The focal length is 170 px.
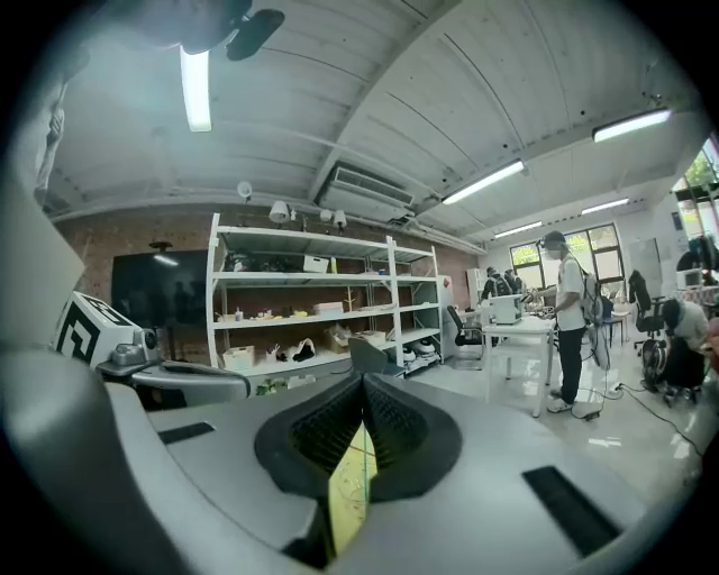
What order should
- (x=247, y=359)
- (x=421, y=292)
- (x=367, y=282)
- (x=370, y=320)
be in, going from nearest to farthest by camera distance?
(x=247, y=359)
(x=367, y=282)
(x=370, y=320)
(x=421, y=292)

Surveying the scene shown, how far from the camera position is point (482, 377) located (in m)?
2.02

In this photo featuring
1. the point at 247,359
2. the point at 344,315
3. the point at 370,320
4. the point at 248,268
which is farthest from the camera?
the point at 370,320

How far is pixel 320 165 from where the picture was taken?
1.90m

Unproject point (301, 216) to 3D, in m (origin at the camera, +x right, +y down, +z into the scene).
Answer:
(-0.939, -1.143, 2.431)

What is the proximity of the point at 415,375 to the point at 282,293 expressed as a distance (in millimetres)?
2380

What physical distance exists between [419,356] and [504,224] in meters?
4.16

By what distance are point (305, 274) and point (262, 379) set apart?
4.526 ft

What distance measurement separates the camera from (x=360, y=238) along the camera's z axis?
2.94 m

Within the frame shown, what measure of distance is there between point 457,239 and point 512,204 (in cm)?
161.9

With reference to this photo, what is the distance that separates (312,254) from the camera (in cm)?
241.2

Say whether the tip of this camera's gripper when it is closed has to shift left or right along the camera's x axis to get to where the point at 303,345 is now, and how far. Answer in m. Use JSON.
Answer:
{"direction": "left", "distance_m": 0.628}

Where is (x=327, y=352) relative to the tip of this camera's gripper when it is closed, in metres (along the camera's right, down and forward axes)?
(-0.401, 0.678, 1.801)

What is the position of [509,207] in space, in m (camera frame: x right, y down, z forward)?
(3.400, -1.915, 2.971)

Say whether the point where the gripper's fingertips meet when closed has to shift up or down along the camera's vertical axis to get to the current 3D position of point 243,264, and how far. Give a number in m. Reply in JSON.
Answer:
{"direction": "up", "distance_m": 0.301}

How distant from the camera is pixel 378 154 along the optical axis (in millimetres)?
1876

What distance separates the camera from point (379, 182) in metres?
2.13

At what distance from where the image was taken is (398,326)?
2.25 m

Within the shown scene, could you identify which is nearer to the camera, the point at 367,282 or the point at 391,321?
the point at 367,282

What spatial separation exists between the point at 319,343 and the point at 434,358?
1.92m

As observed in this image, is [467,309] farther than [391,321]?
Yes

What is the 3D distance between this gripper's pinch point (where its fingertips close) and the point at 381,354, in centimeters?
144.0

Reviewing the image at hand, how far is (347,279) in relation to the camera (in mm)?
2015

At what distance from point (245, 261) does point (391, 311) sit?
1.80 metres

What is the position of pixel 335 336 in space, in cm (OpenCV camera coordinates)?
(-31.1, 53.7, 190.9)

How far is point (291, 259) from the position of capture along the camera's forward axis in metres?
2.23

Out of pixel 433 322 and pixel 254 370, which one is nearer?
pixel 254 370
